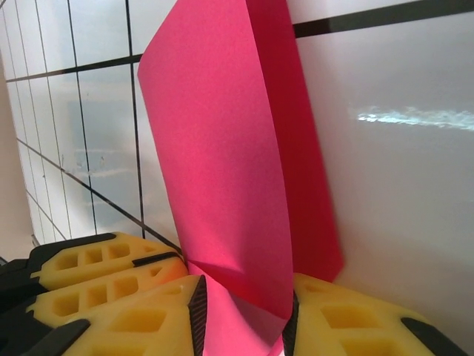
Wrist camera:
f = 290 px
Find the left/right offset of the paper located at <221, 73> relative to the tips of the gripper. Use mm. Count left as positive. +7
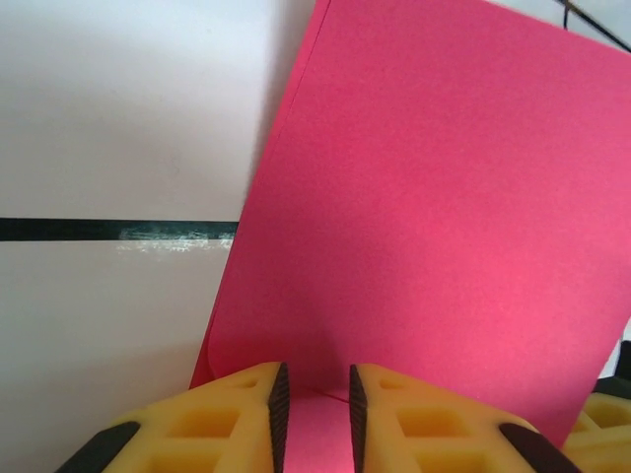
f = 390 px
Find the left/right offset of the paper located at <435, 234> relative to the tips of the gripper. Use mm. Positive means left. -28
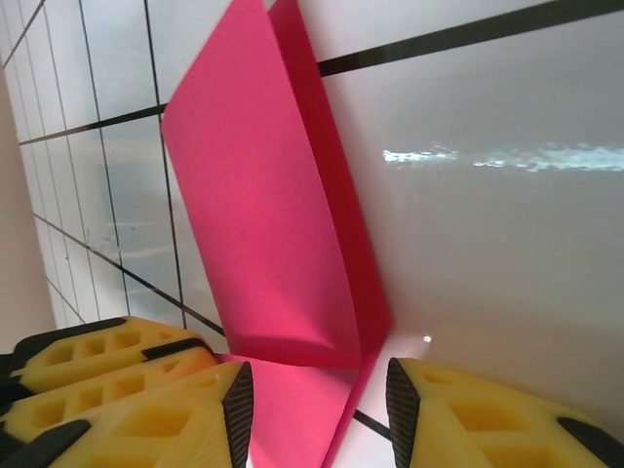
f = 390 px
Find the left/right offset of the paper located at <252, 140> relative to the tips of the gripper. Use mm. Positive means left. +20
